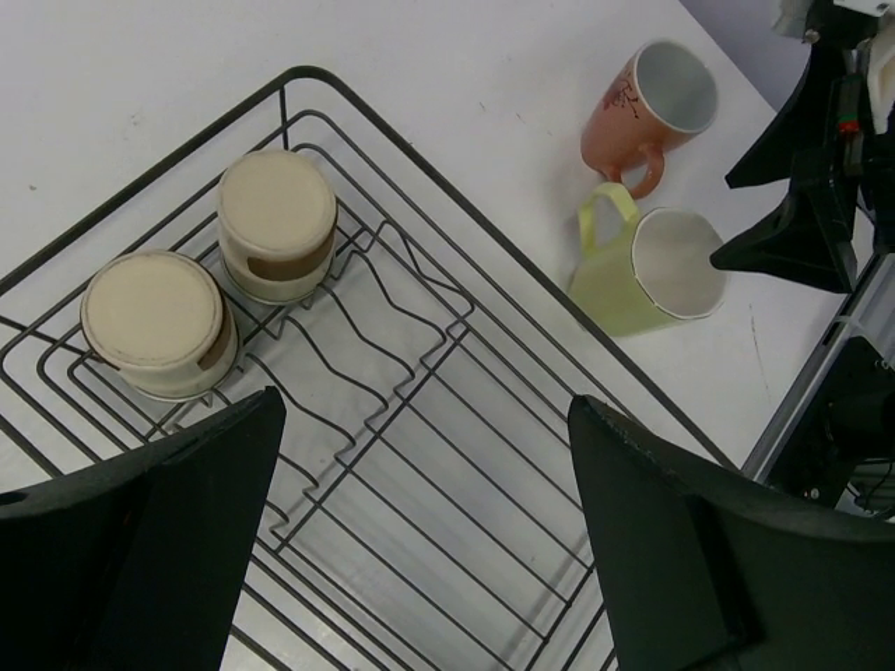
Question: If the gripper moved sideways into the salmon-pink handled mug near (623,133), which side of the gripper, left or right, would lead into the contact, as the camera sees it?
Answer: right

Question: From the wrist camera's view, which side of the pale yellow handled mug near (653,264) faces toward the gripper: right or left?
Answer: left

